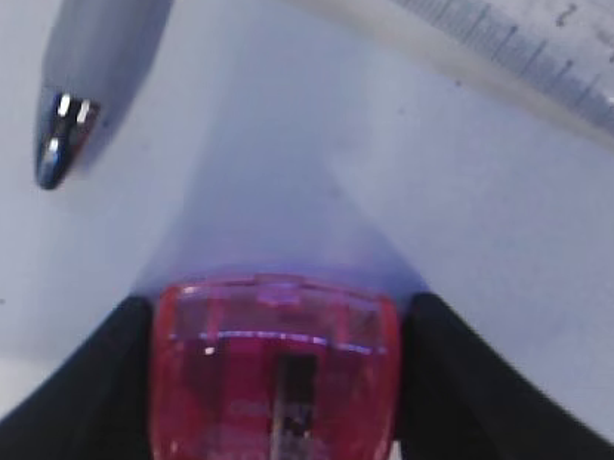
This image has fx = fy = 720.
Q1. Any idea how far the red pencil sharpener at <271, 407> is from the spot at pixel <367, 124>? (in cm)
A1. ~4.3 centimetres

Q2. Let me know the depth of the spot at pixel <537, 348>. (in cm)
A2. 12.5 centimetres or so.

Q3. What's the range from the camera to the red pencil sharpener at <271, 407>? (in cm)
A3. Somewhere near 10.4 centimetres.

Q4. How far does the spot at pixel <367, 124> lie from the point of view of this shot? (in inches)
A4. Close to 4.2 inches.

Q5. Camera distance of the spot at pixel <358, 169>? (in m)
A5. The depth is 0.111 metres.

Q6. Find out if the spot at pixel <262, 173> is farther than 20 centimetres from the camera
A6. No

